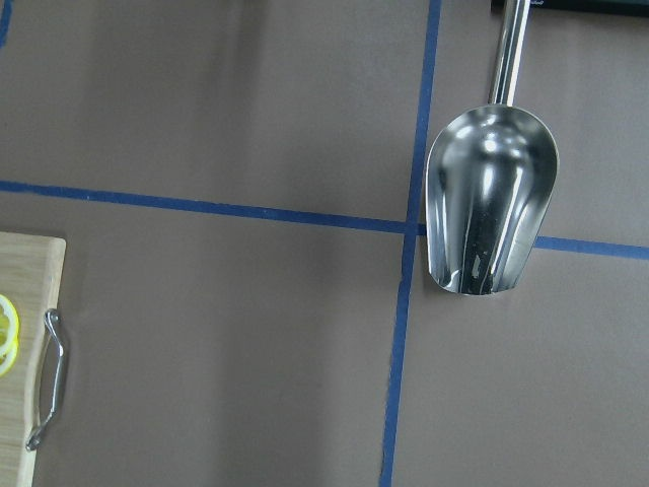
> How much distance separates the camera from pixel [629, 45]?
39.7 cm
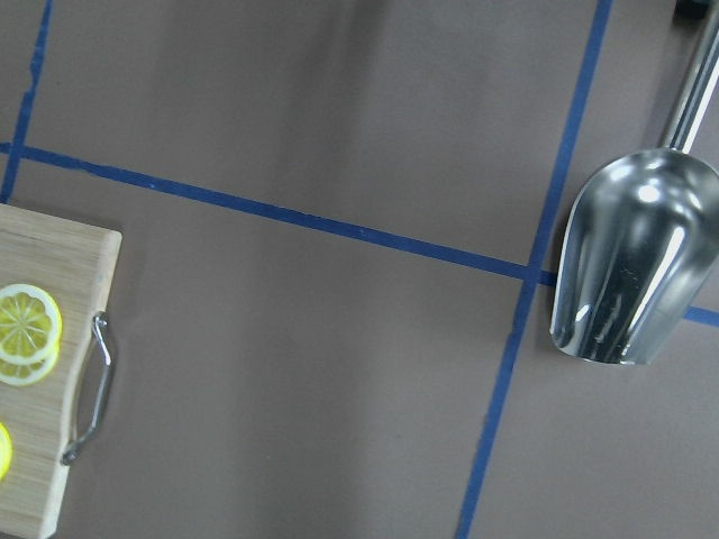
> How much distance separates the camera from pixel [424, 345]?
38.0 cm
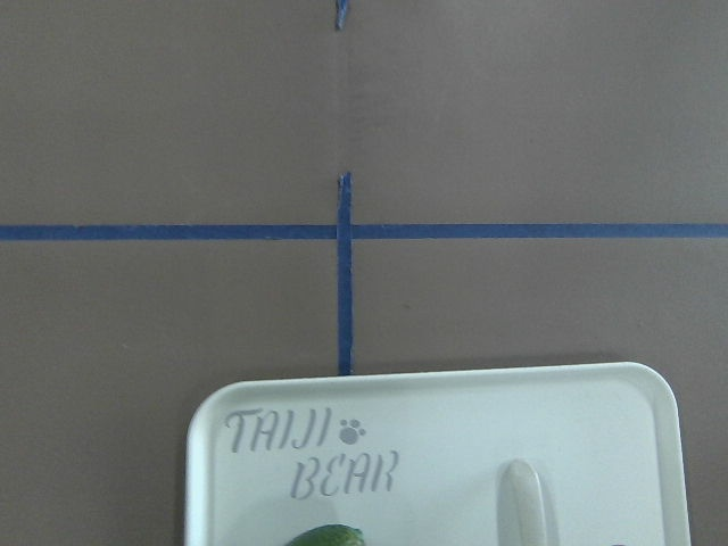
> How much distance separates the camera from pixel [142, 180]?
33.6 cm
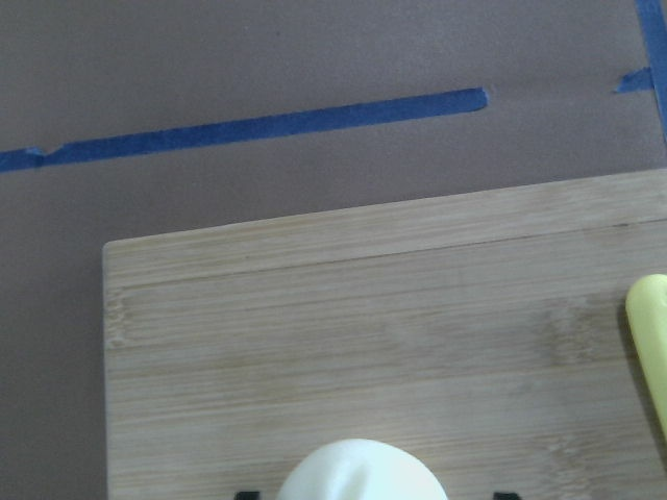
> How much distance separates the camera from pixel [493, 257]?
17.5 cm
